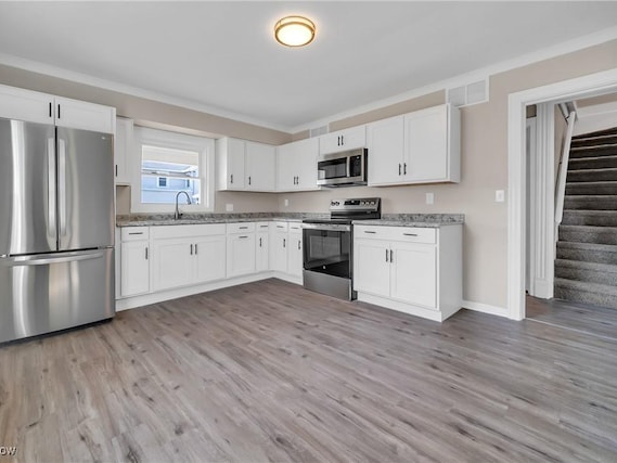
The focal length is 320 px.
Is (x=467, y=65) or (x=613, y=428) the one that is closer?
(x=613, y=428)

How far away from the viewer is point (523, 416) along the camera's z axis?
5.40 feet

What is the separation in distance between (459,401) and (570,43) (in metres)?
3.04

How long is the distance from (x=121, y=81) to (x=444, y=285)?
4.02 m

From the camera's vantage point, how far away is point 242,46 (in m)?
2.72

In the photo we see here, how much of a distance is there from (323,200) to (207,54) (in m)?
2.62

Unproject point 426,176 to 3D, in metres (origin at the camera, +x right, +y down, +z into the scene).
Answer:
(1.26, -0.59, 3.39)

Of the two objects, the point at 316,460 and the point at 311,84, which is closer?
the point at 316,460

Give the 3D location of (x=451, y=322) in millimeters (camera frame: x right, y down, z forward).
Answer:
(1356, 865, 3022)

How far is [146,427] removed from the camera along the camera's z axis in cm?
154

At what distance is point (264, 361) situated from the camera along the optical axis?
2242mm

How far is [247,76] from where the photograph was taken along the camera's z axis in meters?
3.34

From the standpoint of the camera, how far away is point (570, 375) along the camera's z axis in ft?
6.76

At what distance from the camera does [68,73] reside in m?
3.15

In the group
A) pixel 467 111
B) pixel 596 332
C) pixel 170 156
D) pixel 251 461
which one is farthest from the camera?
pixel 170 156

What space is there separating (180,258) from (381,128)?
285 centimetres

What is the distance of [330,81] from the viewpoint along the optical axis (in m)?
3.49

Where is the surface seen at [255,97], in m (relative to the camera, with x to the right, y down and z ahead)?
(-0.67, -1.69, 3.96)

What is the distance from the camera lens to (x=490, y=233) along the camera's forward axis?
3252 millimetres

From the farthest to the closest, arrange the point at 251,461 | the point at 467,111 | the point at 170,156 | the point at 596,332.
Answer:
the point at 170,156
the point at 467,111
the point at 596,332
the point at 251,461

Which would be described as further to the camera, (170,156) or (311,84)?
(170,156)

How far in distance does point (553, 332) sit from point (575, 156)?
3912 mm

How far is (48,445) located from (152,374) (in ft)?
2.15
